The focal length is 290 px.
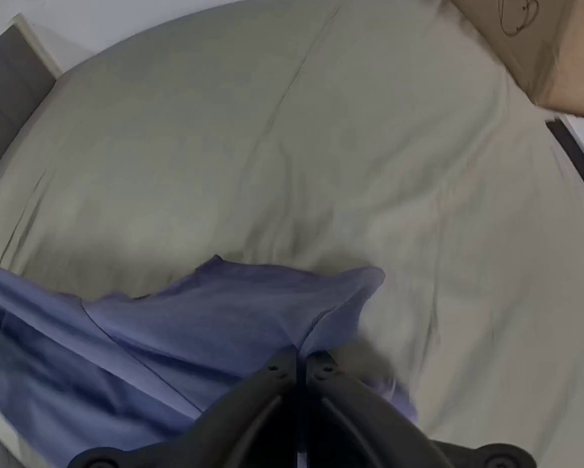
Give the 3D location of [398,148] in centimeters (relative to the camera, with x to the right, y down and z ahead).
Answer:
(12.0, -9.7, 30.0)

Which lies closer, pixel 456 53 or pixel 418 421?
pixel 418 421

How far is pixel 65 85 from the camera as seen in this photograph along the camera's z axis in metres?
0.739

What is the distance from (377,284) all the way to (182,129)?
0.348 m

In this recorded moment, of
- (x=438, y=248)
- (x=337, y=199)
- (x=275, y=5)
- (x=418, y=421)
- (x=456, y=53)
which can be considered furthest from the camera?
(x=275, y=5)

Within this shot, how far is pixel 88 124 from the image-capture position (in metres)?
0.491

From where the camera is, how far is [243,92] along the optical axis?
0.402 meters

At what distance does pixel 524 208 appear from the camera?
0.239 meters

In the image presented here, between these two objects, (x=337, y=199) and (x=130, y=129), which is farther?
(x=130, y=129)

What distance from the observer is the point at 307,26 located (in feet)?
1.610

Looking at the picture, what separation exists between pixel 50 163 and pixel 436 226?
71.3 cm

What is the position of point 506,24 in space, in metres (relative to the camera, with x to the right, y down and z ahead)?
(0.384, -0.379, 0.323)

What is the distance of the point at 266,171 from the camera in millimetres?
318

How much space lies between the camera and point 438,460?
0.043 m

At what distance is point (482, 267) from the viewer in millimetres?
225

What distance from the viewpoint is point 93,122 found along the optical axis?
1.598 feet

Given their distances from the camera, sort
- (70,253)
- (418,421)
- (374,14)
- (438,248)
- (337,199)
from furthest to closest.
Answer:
(374,14), (70,253), (337,199), (438,248), (418,421)

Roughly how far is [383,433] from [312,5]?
2.576 feet

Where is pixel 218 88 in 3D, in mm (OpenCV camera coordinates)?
(-123, -241, 425)

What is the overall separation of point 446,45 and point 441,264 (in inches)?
16.73

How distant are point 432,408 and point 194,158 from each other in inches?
14.93

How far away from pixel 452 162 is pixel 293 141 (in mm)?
187

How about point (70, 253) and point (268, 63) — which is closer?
point (70, 253)
